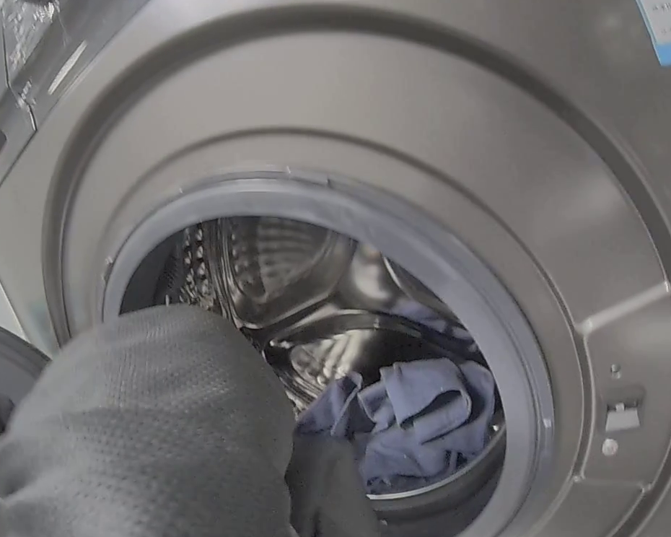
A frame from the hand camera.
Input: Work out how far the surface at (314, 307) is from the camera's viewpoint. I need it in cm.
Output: 53.0 centimeters
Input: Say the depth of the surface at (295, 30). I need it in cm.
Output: 14.6 centimeters
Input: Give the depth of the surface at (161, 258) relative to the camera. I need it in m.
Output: 0.253 meters
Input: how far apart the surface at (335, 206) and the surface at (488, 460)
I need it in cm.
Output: 22.1 centimeters
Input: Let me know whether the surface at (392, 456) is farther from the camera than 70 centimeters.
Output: nope
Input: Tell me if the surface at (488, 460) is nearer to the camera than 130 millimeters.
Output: nope
